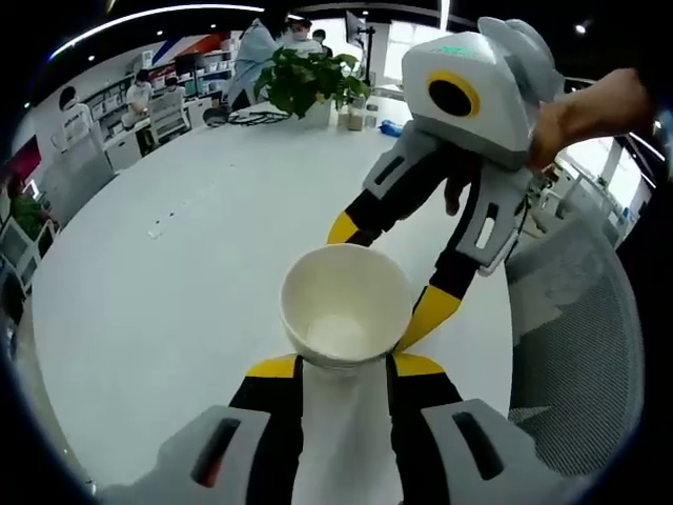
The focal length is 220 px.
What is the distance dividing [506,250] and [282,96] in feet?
2.46

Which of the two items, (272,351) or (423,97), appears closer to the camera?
(423,97)

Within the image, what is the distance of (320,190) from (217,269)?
0.23 m

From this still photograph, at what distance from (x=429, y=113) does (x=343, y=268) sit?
114 millimetres

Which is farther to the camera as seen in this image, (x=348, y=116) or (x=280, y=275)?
(x=348, y=116)

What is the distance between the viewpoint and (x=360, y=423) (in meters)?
0.16

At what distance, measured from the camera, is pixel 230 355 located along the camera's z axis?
193 millimetres

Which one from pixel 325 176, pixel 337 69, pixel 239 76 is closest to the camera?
pixel 325 176

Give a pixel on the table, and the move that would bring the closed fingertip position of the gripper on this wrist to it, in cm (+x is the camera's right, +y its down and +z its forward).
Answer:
(189, 263), offset (-21.5, -3.5, 14.1)

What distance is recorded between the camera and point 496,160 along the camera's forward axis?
0.10 metres

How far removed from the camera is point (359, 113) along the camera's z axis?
0.67 meters

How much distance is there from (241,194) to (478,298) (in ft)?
1.44

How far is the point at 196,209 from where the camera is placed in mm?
347

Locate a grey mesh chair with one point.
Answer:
(578, 358)

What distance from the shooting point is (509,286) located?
303mm

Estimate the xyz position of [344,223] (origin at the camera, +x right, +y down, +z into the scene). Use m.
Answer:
(0.002, -0.022, 0.165)

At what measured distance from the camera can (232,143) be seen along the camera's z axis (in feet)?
1.91

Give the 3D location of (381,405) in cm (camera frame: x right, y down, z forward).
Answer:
(3.8, 14.5, 17.2)

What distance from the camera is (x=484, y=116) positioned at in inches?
2.98
